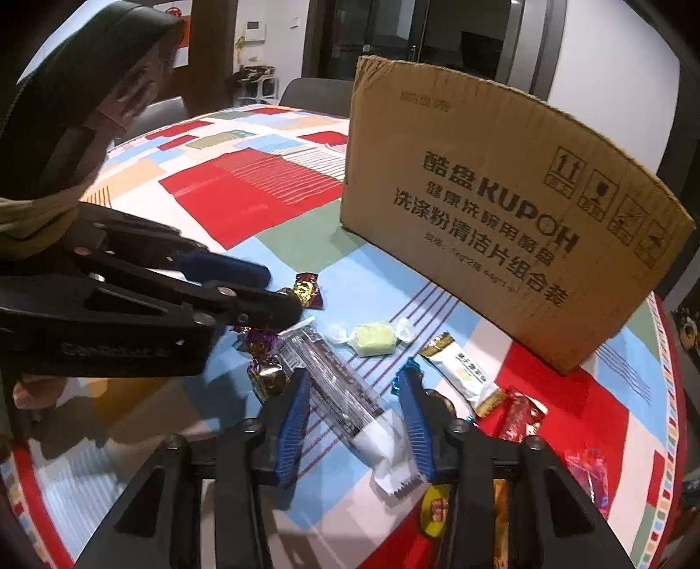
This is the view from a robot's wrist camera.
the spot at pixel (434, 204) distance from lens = 16.0 cm.
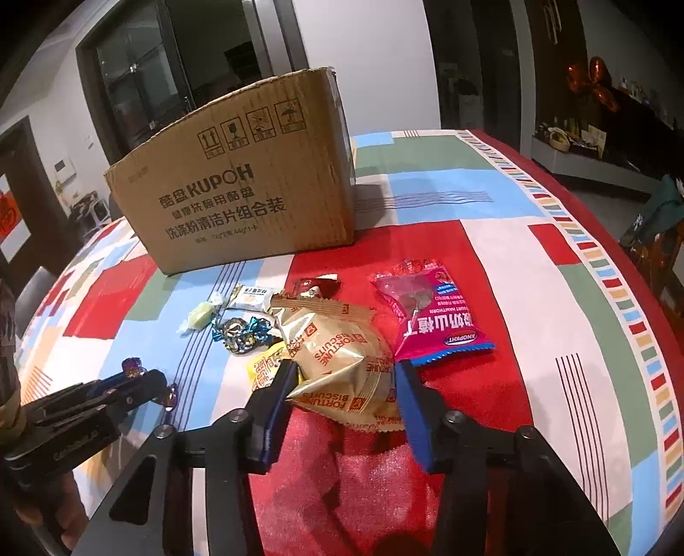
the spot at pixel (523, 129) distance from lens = 168.1 cm.
